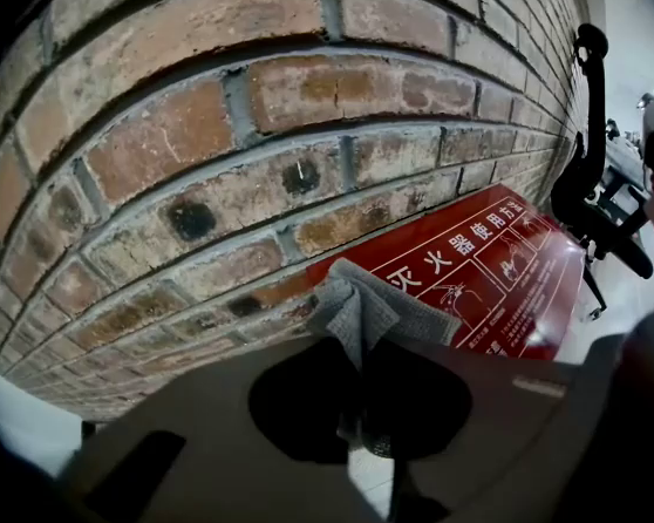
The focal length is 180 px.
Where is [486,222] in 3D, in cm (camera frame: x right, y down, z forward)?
(18.8, -4.3, 15.6)

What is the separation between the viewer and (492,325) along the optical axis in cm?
9.8

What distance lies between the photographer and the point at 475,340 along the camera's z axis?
96mm

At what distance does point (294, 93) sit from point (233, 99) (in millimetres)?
37

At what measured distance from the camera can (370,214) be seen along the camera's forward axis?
175 mm

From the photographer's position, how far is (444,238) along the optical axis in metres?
0.152

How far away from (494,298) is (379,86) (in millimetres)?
192

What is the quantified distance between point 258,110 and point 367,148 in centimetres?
8.6

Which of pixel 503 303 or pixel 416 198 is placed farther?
pixel 416 198

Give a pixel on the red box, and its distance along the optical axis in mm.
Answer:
(502,260), 125 mm

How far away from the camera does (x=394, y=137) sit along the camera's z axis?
124 millimetres

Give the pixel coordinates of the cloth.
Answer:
(365, 308)

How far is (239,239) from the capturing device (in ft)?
0.457

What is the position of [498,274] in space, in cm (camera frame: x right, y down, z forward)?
(15.5, 1.6, 11.9)

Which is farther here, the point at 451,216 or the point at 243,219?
the point at 451,216

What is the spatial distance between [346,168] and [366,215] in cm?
5.7

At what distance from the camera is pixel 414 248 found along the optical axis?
0.152 metres

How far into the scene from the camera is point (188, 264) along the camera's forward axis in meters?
0.134

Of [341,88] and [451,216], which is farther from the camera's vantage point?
[451,216]
